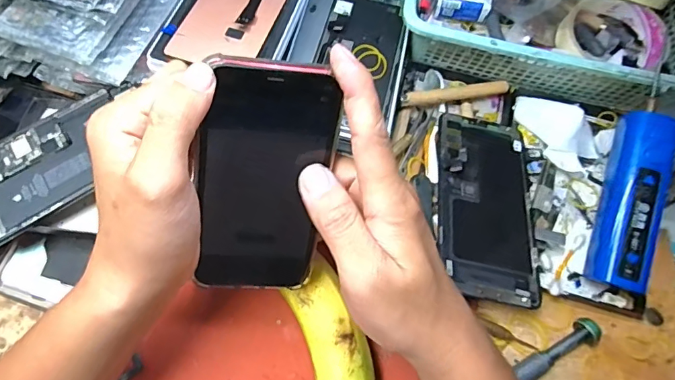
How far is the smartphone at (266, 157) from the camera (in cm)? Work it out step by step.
Opposite edges: (279, 62), (241, 286)
Real span across the view ≈ 13.1 cm
Span in pixels = √((279 - 241)² + (286 - 62)²) = 227 px
Focal length ≈ 470 px
Depth = focal length · real span / span in pixels = 470 · 13.1 / 227 = 27.1 cm
